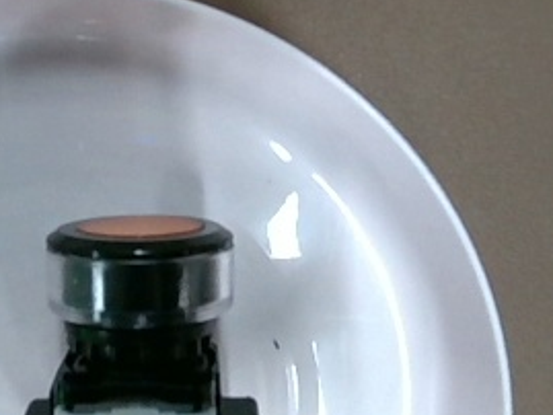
estimated depth of the orange switch at 136,335 - 134mm
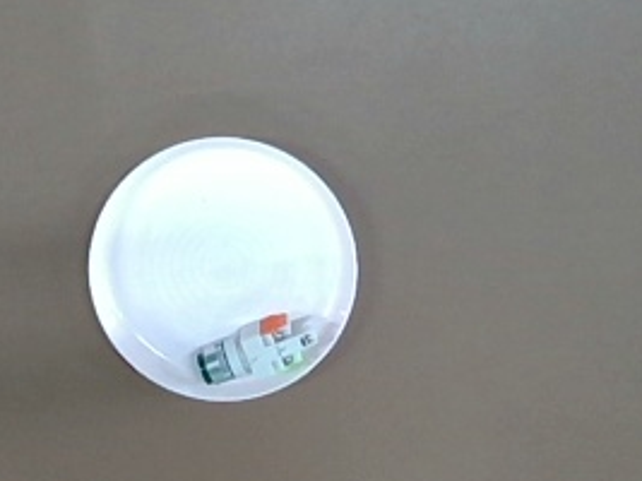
estimated depth of the spot at 188,306 - 657mm
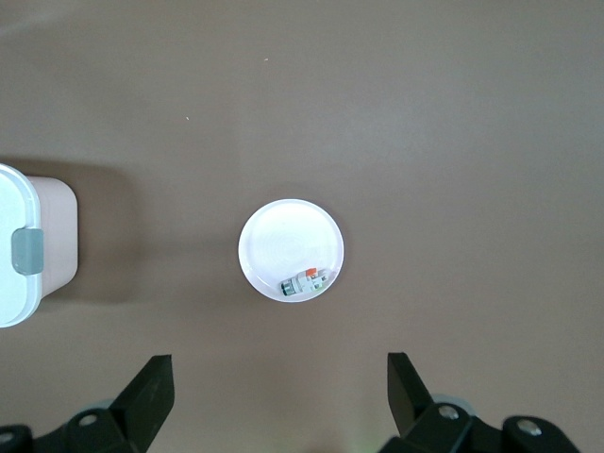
estimated depth of the spot at 493,149 - 627mm
